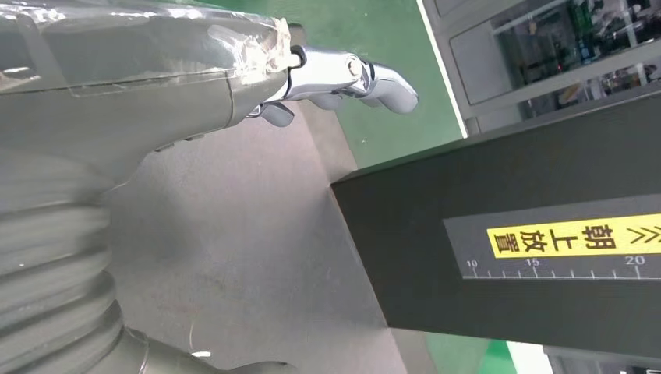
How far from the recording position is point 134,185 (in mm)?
185

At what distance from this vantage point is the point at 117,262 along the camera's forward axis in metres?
0.173
